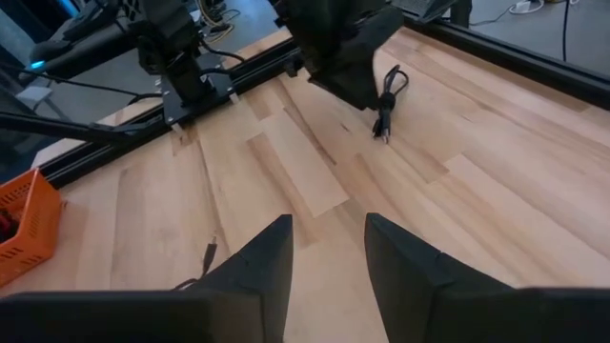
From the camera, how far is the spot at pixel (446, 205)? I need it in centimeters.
roughly 27.9 centimeters
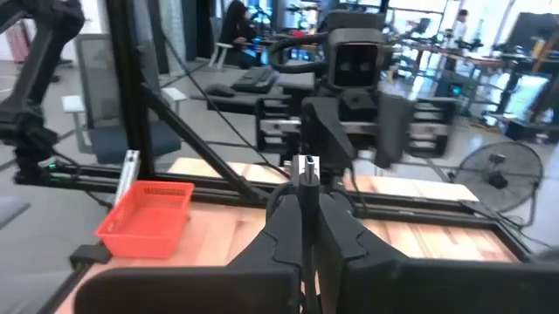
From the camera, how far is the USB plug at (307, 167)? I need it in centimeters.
roughly 10.6 centimeters
